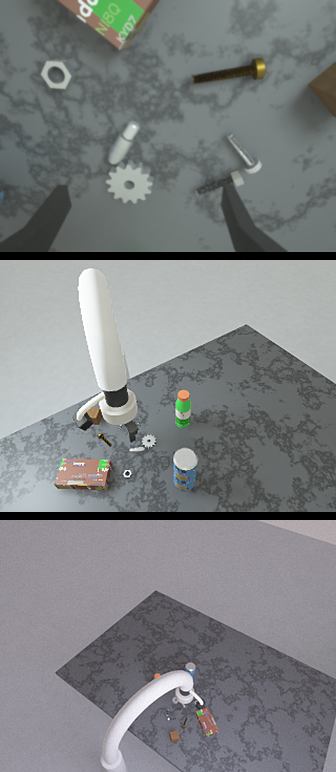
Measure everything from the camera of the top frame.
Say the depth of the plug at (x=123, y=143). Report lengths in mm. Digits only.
180
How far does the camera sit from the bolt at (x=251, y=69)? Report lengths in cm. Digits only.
15.8
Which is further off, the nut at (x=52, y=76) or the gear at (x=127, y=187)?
gear
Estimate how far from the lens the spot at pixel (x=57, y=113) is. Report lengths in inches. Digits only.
7.3
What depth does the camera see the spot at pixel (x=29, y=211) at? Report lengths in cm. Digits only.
22.7
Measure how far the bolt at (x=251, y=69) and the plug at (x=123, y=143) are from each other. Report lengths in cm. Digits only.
11.1
